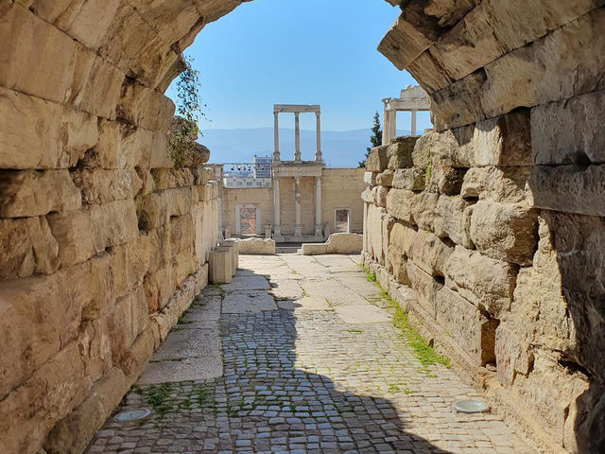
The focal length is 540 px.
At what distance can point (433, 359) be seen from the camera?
19.8 feet

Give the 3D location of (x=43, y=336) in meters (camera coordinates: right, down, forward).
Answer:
(-1.70, 0.71, 3.54)

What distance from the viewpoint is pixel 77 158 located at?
437 centimetres

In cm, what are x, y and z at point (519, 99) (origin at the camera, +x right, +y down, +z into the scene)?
(178, -104, 445)

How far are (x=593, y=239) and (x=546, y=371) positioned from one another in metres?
1.12

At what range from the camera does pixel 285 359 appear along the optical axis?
238 inches

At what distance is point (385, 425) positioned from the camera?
449 cm

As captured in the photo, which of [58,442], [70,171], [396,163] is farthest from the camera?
[396,163]

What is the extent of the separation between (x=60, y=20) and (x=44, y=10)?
0.15m

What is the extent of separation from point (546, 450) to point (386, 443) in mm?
1140

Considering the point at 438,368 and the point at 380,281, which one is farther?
the point at 380,281

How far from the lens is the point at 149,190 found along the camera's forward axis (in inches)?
258

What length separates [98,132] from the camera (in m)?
4.71

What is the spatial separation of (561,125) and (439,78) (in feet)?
7.76

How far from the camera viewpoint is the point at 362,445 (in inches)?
164

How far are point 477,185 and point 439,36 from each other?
1.52 m

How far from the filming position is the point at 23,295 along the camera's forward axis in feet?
10.8

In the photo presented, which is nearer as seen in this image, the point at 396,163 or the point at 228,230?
the point at 396,163

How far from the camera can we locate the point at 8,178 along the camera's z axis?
11.1ft

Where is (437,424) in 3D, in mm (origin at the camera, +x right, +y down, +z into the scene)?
(1116, 1633, 4492)

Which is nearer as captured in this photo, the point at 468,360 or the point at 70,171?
the point at 70,171

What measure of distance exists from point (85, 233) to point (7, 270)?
0.92 metres

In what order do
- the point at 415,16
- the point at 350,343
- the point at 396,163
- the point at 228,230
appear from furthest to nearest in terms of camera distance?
the point at 228,230 > the point at 396,163 > the point at 350,343 > the point at 415,16
